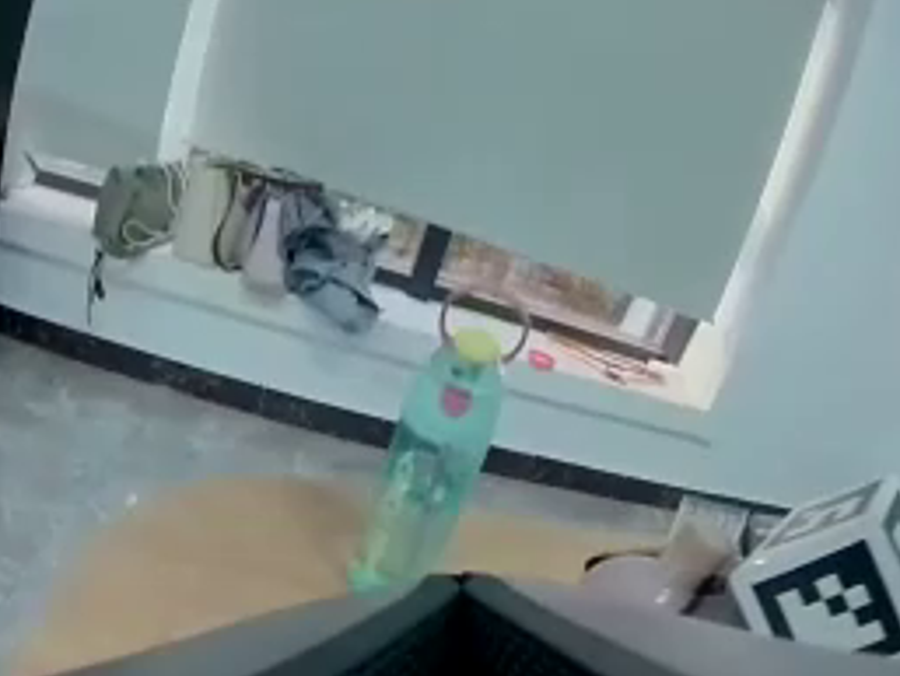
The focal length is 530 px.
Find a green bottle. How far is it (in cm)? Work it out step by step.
Pixel: (432, 457)
Edge pixels: (390, 453), (473, 480)
Size in pixels = sqrt((473 - 390)^2 + (480 - 453)^2) = 87 px
True size: about 6.9 cm
Depth = focal length * true size / size in pixels = 530 * 6.9 / 87 = 42.0 cm
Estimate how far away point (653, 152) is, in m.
1.47
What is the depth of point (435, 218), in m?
1.51
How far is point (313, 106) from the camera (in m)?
1.39
